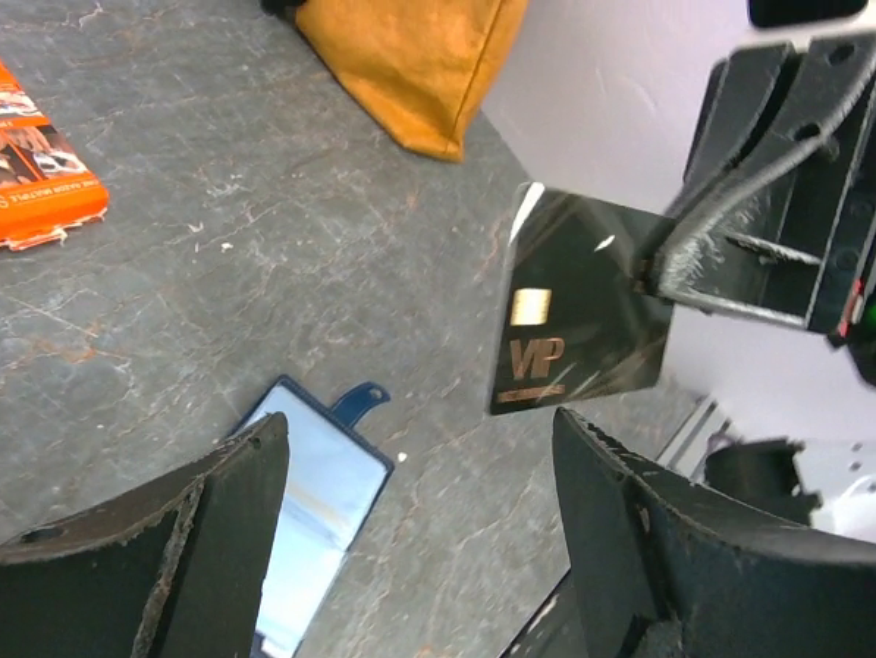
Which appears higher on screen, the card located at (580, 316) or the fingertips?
In the image, the card located at (580, 316) appears higher than the fingertips.

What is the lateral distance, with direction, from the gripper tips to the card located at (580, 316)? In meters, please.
0.042 meters to the right, more or less.

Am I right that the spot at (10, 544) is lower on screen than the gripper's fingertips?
Yes.

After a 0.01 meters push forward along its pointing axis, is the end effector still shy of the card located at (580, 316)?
yes

